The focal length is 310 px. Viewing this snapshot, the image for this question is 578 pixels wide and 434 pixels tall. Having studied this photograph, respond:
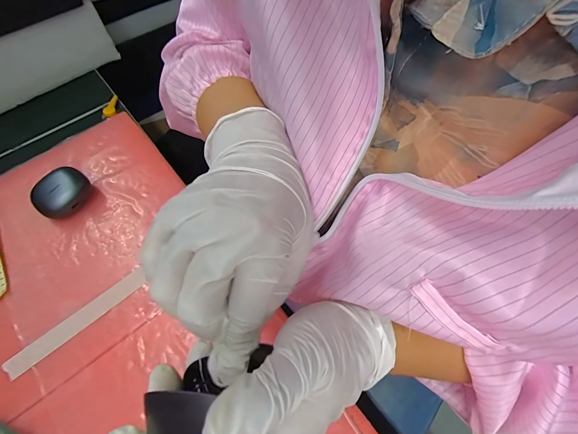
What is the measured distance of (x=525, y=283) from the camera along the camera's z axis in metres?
0.127

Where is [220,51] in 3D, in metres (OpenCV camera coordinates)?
(-0.057, -0.139, 0.259)

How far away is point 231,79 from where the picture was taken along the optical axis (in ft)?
0.861

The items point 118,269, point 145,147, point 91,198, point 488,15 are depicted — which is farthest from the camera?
point 145,147

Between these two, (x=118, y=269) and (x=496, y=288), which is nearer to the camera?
(x=496, y=288)

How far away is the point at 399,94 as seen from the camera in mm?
160

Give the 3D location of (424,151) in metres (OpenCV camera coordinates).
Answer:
(0.072, -0.035, 0.164)

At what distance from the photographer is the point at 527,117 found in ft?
0.412

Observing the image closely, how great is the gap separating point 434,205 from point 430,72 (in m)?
0.067

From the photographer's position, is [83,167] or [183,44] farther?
[83,167]

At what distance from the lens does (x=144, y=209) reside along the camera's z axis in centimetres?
34.9

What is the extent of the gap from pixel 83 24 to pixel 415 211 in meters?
0.491

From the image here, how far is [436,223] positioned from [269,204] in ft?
0.287

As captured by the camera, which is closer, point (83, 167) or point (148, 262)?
point (148, 262)

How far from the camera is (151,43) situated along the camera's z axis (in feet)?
4.282

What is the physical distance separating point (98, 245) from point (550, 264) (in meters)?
0.370

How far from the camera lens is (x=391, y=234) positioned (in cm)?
17.2

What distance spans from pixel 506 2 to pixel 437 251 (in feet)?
0.327

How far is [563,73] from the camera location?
0.379ft

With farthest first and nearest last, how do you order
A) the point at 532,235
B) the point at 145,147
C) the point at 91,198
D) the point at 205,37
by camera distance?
the point at 145,147 > the point at 91,198 > the point at 205,37 > the point at 532,235

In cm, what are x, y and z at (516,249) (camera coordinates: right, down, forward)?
(9.9, 1.4, 13.5)

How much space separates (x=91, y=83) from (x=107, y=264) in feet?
0.995

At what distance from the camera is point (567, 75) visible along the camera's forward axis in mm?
116
